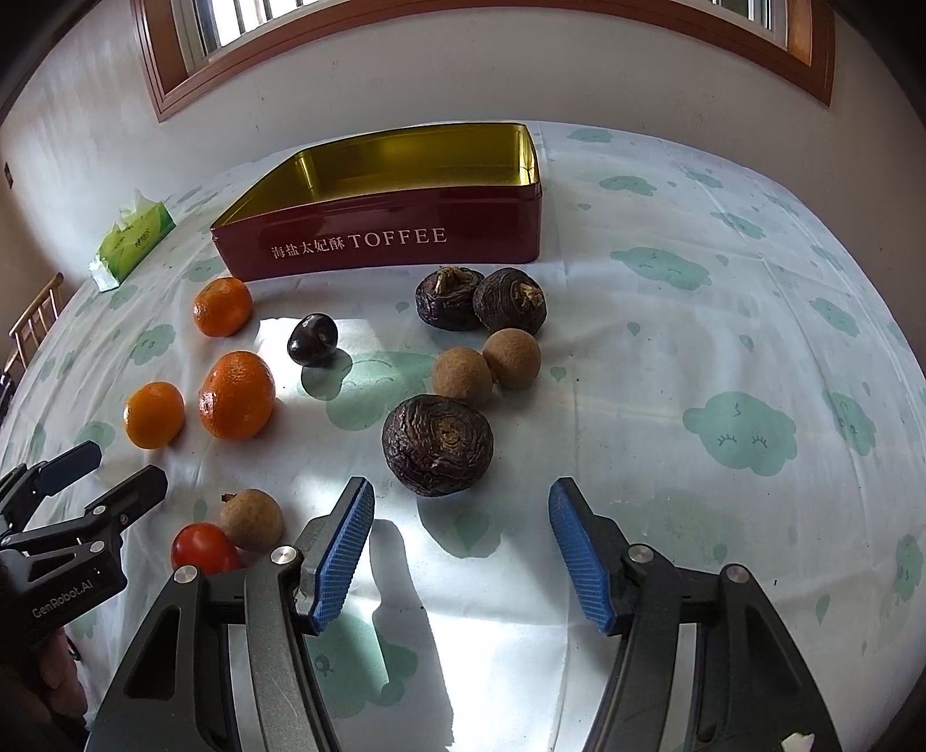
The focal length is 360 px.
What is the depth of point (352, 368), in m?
0.167
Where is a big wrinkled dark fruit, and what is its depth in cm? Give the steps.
Position in the image: (438, 444)
Edges: (385, 461), (490, 426)
Span in the image = sqrt((490 - 385)^2 + (461 - 426)^2) = 111 px
Physical span: about 3.8 cm
Distance = focal length * physical span / span in the image = 360 * 3.8 / 111 = 12.3 cm
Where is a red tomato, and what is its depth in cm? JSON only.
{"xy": [203, 547], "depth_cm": 9.7}
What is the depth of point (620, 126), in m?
0.460
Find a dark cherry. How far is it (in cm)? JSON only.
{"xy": [313, 340], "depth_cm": 15.7}
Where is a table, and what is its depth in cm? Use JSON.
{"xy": [724, 290], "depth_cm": 18.2}
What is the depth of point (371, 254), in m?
0.202
